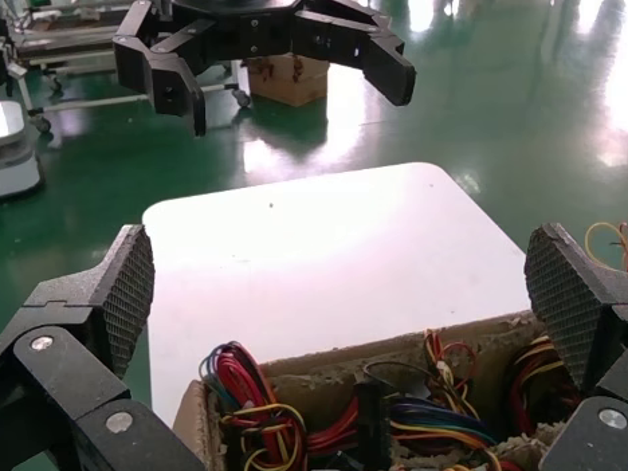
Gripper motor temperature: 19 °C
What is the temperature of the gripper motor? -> The gripper motor is at 19 °C.
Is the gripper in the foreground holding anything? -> No, its jaws are open and nothing is held between them.
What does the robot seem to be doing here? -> It seems to be picking up or sorting bundles of wires.
Give me the depth of the point at (439, 55). Measure in meters. Return JSON. -> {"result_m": 3.35}
Guess how far the white table near (317, 246) is from the lens. Measure in meters. Return JSON. -> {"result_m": 0.94}
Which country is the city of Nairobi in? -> Kenya
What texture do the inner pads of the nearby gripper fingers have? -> They have a fine, bumpy grid-like texture.
